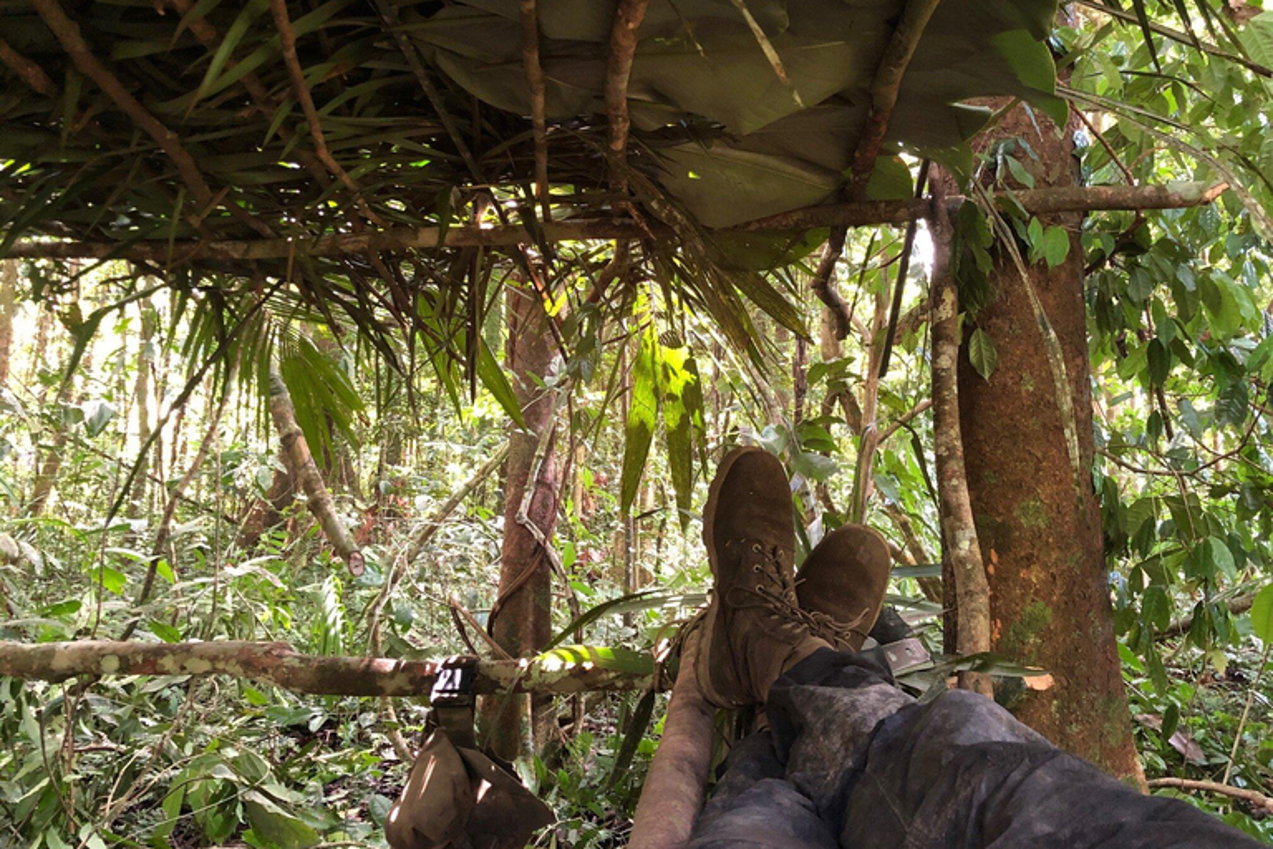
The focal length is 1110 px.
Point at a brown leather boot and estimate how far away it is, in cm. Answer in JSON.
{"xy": [750, 584], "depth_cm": 131.6}
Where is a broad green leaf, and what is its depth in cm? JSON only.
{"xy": [640, 418], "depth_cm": 151.4}
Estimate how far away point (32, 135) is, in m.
0.910
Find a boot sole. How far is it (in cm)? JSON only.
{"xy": [715, 606], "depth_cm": 131.0}
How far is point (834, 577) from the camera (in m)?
1.396
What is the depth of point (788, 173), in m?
0.986
